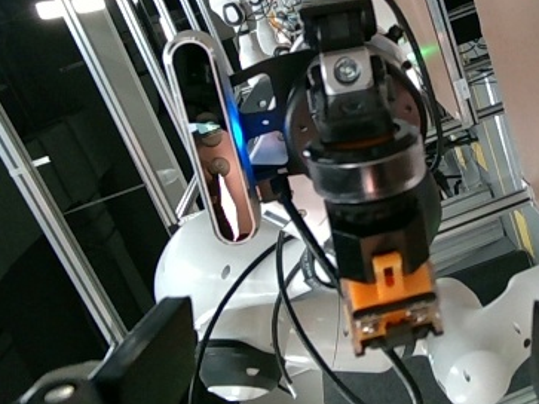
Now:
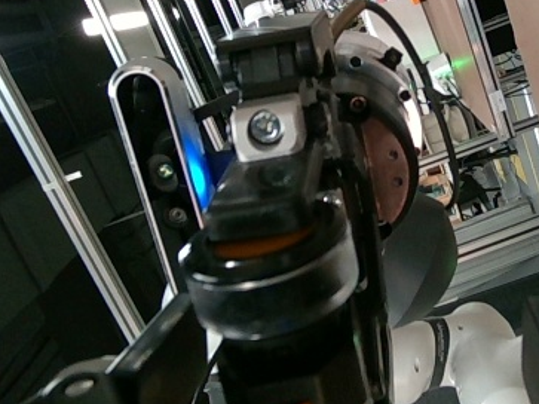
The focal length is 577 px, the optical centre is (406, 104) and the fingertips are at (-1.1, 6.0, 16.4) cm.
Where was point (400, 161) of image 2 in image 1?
[413, 114]
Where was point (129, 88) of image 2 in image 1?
[183, 56]
